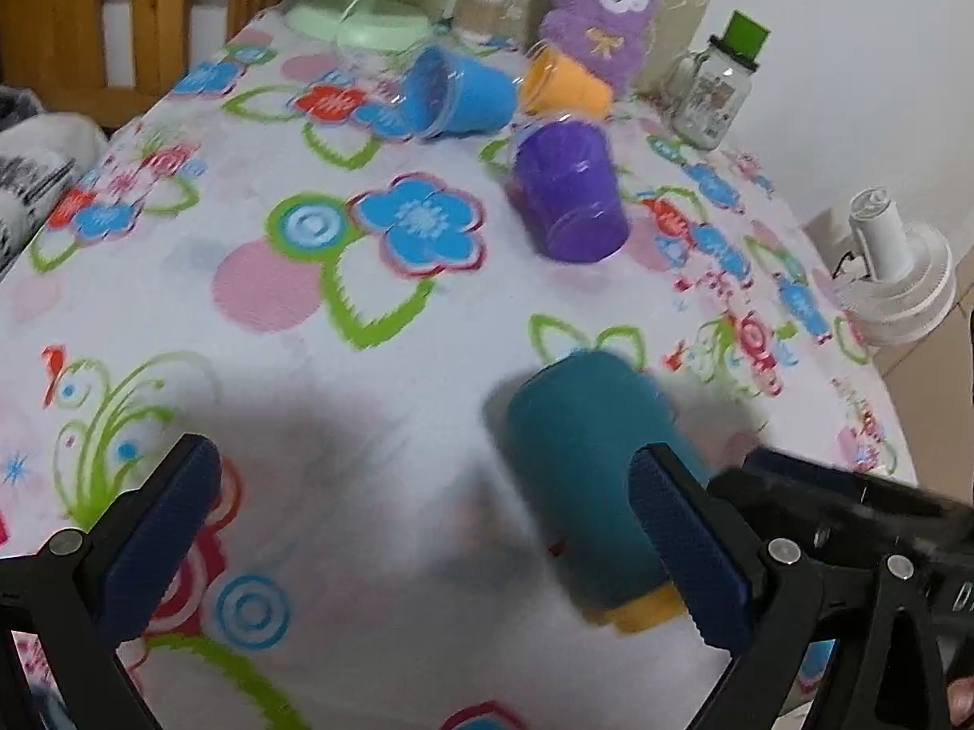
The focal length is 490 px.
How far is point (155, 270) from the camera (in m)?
0.227
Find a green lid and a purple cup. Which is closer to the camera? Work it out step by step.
Green lid: at (743, 37), depth ≈ 43.2 cm
Purple cup: at (565, 174), depth ≈ 28.3 cm
Comparison: 28.3 < 43.2
Closer: purple cup
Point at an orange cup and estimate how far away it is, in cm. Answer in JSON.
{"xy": [556, 84], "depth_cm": 40.5}
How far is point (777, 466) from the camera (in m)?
0.165
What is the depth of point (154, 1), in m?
0.532
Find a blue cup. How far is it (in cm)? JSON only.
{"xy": [454, 94], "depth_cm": 32.7}
